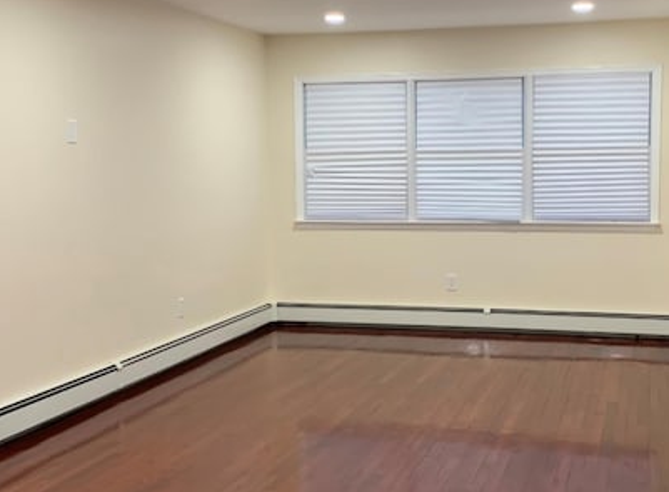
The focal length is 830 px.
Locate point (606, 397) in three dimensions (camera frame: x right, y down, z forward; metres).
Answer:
(1.58, 0.88, 4.72)

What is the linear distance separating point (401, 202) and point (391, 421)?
2760 millimetres

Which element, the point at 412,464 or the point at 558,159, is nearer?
the point at 412,464

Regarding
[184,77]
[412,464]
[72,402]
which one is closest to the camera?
[412,464]

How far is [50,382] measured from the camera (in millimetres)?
4625

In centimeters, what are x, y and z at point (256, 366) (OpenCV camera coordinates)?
(-53, 82, 576)

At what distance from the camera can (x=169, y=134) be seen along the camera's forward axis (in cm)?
567

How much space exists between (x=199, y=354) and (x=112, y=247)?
1.22 meters

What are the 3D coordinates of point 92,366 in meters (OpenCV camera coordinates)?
(-1.39, 0.69, 4.95)

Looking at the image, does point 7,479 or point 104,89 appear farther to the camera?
point 104,89

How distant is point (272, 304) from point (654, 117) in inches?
137

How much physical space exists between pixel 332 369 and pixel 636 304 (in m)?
2.47

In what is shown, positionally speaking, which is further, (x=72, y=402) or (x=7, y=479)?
(x=72, y=402)

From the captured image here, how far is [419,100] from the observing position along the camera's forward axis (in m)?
6.71

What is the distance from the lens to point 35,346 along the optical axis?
14.8ft

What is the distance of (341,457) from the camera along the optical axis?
3909 mm

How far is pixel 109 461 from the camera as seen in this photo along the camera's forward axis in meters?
4.02

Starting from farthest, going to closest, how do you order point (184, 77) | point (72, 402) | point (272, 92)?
point (272, 92) → point (184, 77) → point (72, 402)

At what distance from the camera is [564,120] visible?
633 centimetres

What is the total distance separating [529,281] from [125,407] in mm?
3260

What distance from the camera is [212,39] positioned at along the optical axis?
241 inches

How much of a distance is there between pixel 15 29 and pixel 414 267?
3635 millimetres

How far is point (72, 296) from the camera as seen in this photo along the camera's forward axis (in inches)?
187
